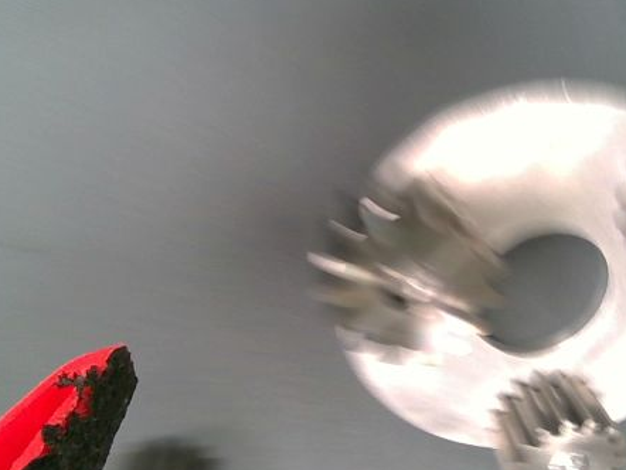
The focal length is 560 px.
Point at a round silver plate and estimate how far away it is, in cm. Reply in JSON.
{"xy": [538, 160], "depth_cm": 17.1}
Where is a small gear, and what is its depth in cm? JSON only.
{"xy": [561, 448], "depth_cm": 18.7}
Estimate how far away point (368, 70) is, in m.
0.165
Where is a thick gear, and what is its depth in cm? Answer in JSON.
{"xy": [407, 264], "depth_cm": 14.9}
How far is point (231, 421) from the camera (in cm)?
21.6
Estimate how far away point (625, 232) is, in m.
0.182
